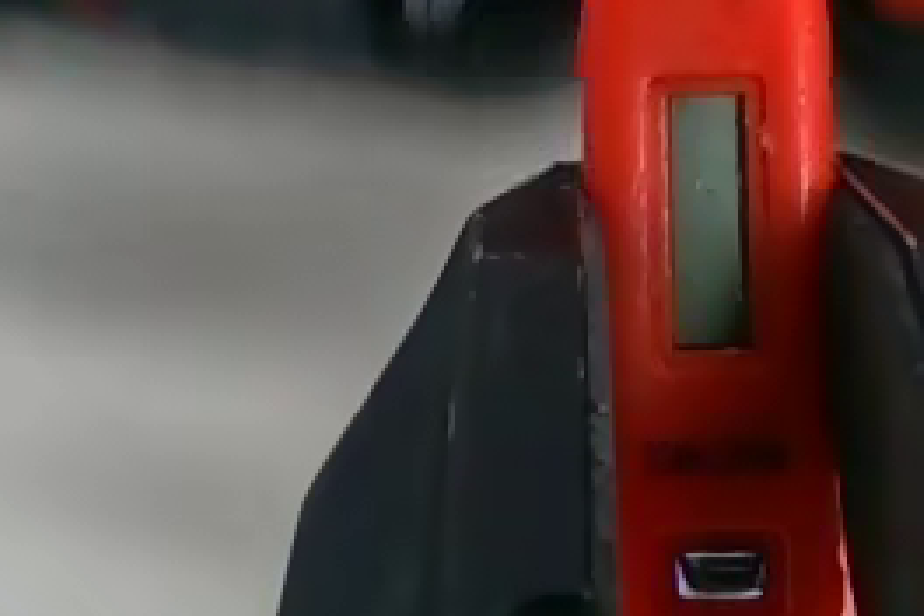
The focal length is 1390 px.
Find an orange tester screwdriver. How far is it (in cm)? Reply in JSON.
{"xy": [708, 1], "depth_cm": 9.2}
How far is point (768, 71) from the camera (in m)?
0.091
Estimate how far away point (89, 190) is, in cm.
21.0
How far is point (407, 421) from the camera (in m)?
0.070
